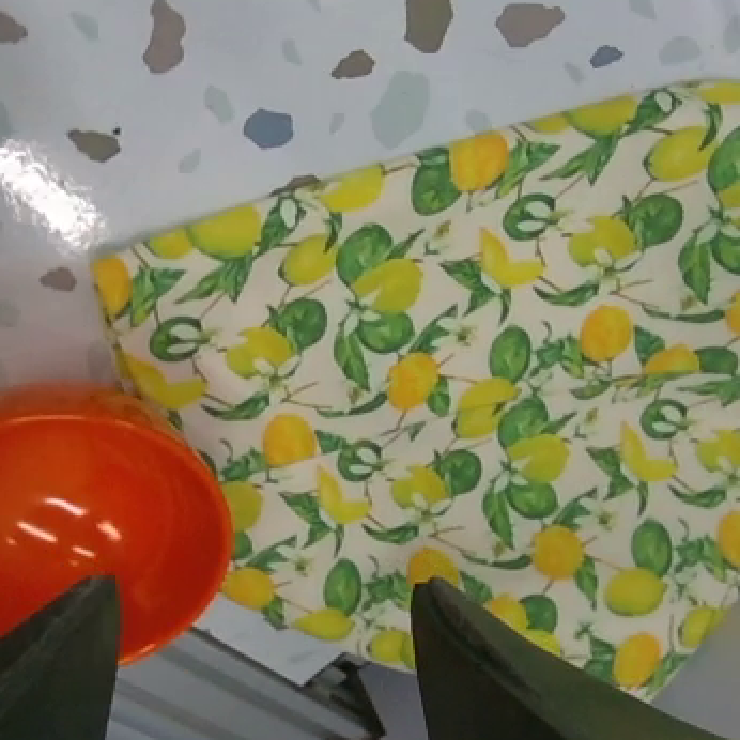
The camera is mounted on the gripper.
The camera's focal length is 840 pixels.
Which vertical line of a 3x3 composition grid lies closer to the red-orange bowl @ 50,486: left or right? left
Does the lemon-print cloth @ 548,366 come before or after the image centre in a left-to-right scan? after
